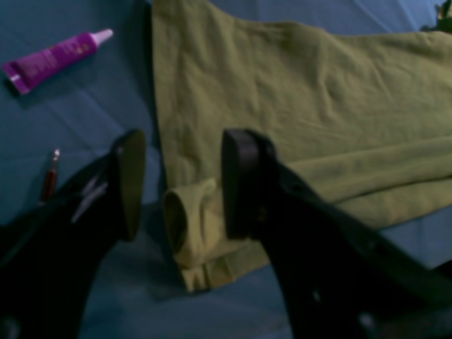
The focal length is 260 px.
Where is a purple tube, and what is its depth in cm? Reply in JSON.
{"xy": [28, 69], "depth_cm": 18.8}
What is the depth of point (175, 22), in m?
0.233
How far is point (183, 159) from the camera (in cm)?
22.2
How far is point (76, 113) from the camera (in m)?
0.203
